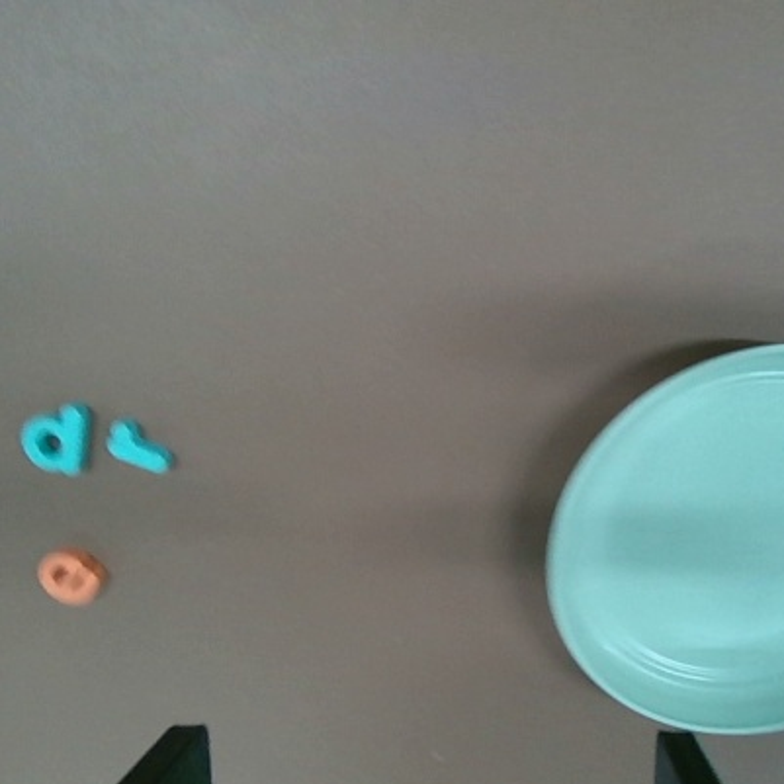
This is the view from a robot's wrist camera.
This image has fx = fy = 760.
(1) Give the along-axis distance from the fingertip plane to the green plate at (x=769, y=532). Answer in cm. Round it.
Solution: About 20 cm
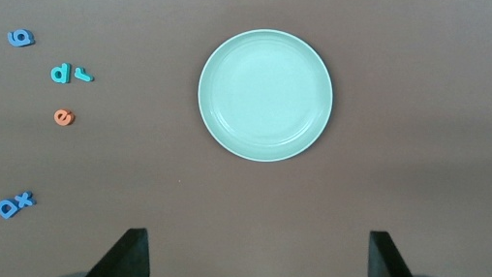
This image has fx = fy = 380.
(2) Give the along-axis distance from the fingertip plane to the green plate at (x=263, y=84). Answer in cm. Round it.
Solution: About 41 cm
